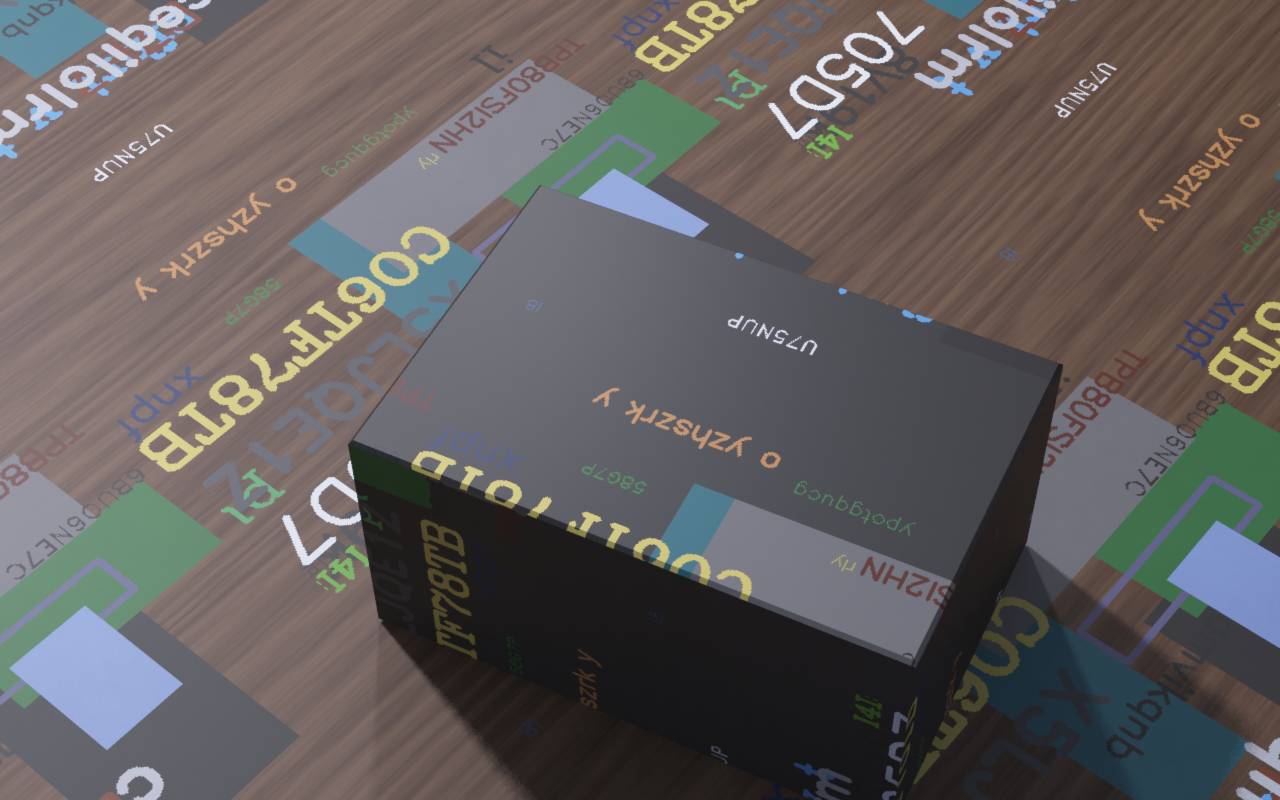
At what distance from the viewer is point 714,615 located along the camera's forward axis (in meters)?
0.405

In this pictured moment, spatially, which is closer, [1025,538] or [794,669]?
[794,669]

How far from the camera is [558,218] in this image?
45.9cm

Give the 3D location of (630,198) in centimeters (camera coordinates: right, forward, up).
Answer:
(-0.2, 54.7, 5.0)

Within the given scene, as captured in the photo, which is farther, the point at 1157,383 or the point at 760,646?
the point at 1157,383

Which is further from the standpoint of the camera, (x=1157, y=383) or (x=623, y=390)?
(x=1157, y=383)

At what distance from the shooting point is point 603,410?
1.394 feet

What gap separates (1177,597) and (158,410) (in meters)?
0.230

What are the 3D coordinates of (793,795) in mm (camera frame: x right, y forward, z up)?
(30, 438, -78)

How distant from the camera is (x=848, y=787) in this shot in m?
0.427

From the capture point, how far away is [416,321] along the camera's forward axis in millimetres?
521

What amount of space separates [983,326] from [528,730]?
0.150 metres

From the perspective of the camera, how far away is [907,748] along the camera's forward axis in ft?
1.357

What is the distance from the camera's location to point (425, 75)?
57.7 cm

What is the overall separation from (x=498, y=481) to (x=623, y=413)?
0.093ft

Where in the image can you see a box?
(705, 495)

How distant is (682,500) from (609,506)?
0.54 inches

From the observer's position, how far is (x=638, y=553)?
1.323 ft
